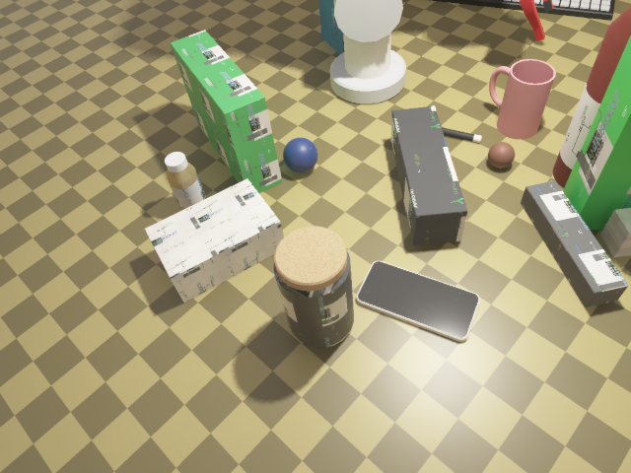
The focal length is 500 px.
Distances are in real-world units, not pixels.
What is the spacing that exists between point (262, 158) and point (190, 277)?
0.215 meters

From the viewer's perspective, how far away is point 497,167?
0.779 m

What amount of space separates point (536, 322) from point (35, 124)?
0.949 metres

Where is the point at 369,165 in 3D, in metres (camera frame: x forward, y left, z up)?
(0.821, -0.088, 0.117)

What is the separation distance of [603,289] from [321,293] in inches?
13.75

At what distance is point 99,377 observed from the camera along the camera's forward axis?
24.93 inches

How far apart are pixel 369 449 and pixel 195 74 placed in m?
0.556

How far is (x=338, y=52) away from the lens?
40.29 inches

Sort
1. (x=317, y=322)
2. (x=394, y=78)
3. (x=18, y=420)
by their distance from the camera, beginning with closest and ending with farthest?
(x=317, y=322)
(x=18, y=420)
(x=394, y=78)

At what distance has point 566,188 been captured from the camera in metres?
0.716

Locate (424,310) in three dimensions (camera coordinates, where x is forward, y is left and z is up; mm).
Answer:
(640, -139, -95)

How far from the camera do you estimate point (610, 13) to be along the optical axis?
1.000m

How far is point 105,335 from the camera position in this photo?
67.0cm

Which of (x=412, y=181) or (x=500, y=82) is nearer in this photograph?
(x=412, y=181)

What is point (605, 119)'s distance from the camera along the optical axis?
596 millimetres

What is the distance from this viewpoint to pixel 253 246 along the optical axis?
689 millimetres

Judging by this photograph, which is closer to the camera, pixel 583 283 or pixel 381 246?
pixel 583 283
